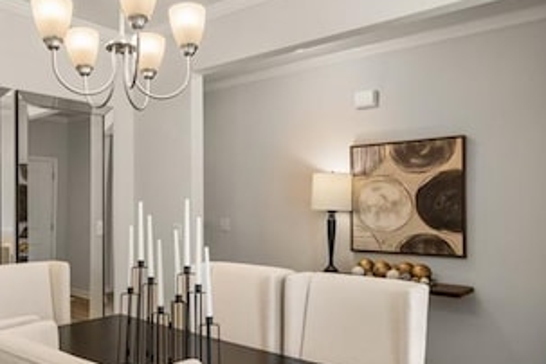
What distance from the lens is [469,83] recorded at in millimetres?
3785

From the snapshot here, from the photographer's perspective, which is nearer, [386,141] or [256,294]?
[256,294]

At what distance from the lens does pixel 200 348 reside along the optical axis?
71.2 inches

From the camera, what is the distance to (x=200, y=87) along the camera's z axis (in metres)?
3.79

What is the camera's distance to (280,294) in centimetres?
217

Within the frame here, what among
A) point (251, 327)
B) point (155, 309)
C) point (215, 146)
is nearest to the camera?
point (155, 309)

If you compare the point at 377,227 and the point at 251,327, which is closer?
the point at 251,327

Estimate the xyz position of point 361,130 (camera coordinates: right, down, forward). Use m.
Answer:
(0.67, -0.39, 4.22)

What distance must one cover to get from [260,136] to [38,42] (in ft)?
7.12

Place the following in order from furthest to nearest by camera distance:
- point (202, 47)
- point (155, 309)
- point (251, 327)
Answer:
point (202, 47), point (251, 327), point (155, 309)

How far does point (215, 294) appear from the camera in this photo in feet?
7.70

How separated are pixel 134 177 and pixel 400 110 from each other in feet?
6.80

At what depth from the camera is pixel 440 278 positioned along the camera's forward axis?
384 centimetres

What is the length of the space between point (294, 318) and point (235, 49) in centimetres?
194

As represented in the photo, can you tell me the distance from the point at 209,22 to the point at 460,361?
9.58 feet

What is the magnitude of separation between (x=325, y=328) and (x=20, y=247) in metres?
2.06

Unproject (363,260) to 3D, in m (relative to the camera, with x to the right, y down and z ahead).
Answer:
(0.65, 0.60, 3.99)

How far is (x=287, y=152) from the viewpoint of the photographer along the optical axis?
184 inches

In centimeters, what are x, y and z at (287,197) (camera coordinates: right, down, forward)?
(10, 14, 466)

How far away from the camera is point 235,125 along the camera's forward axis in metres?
5.08

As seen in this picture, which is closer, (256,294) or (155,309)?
(155,309)

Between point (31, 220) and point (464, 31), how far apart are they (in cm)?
317

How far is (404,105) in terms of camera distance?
13.2 feet
